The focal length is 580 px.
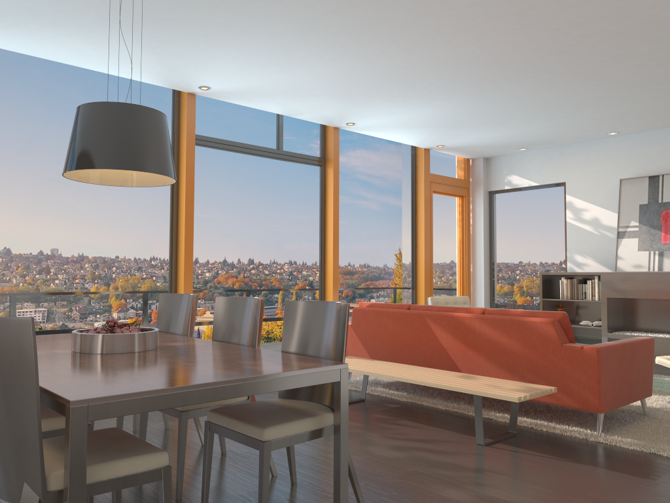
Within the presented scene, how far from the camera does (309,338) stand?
117 inches

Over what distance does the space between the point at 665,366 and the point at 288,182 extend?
4785 millimetres

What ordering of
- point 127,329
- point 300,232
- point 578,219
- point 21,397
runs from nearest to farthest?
point 21,397 < point 127,329 < point 300,232 < point 578,219

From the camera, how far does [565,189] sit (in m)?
9.08

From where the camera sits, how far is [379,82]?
6172 millimetres

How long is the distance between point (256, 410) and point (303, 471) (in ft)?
2.65

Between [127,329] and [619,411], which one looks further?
[619,411]

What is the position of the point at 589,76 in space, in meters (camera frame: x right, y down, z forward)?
(2.61, -1.74, 5.96)

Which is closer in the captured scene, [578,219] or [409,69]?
[409,69]

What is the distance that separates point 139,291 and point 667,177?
22.8 ft

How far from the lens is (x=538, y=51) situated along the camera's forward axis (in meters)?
5.29

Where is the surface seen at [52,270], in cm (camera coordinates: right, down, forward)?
(-277, 23, 569)

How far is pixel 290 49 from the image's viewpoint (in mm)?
5269

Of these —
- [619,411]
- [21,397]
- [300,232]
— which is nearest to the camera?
[21,397]

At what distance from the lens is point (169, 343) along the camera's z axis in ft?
10.7

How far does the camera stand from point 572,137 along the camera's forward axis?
8.53m

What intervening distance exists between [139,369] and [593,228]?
7.89 metres

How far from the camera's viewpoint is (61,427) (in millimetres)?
2534

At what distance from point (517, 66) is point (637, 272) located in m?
3.56

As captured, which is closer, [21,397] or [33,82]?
[21,397]

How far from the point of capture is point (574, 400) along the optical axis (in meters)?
3.99

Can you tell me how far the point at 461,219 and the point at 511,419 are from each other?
630cm

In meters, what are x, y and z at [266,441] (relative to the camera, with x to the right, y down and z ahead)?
(-0.28, 0.79, 2.35)
